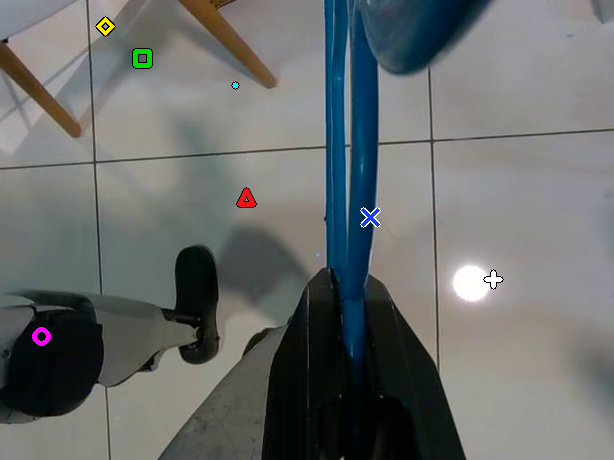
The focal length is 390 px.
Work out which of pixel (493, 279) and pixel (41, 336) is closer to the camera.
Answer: pixel (41, 336)
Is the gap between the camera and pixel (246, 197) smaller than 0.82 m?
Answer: Yes
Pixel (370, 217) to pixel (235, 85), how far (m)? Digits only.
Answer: 0.621
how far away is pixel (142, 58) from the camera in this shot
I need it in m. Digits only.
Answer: 0.666
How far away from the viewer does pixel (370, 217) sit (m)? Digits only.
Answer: 0.070
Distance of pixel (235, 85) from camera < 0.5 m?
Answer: No
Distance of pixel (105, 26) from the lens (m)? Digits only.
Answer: 0.678
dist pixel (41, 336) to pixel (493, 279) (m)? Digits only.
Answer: 0.552
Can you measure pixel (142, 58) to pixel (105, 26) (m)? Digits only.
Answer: 0.097
